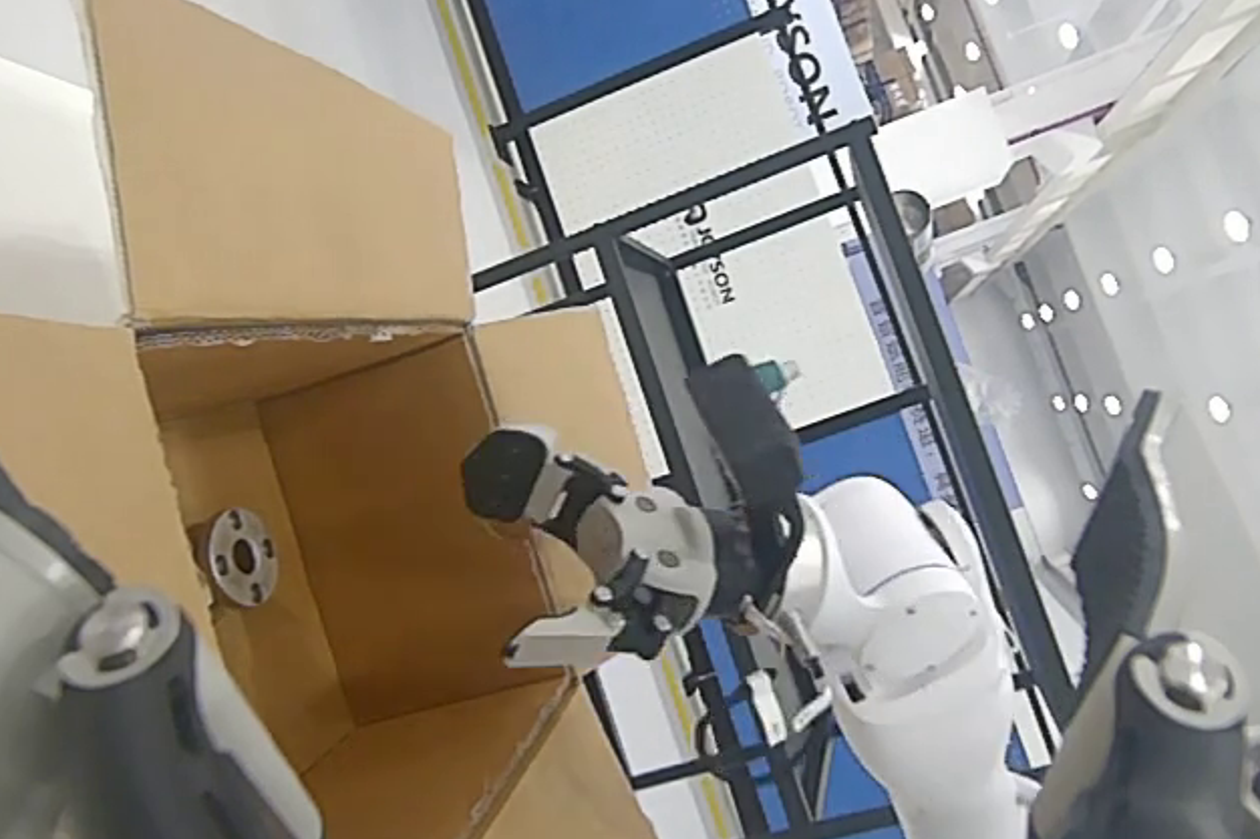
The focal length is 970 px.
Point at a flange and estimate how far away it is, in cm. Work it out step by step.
Location: (248, 552)
Endpoints: (222, 512), (258, 606)
Apparent size = sqrt((258 - 222)**2 + (606 - 512)**2) = 101 px
True size ~ 5.5 cm
Depth = focal length * true size / apparent size = 970 * 5.5 / 101 = 52.8 cm
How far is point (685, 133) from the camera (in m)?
3.328
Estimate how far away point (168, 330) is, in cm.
32.2
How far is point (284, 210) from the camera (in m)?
0.392
